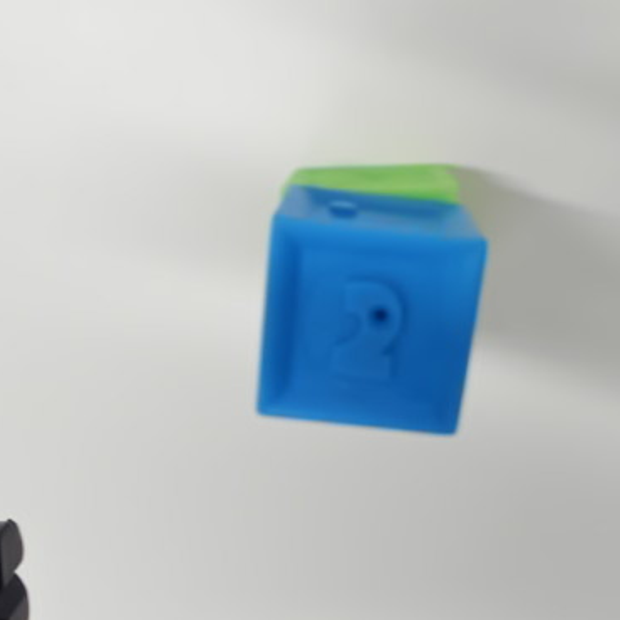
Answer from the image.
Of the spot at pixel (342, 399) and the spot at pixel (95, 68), the spot at pixel (95, 68) is lower.
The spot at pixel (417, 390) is 10.5 cm above the work surface.
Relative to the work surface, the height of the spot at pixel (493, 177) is 0.0 cm.
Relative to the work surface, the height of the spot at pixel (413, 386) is 10.5 cm.
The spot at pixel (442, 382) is 10.5 cm above the work surface.
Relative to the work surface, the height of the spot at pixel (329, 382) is 10.5 cm.
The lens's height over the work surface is 30.8 cm.
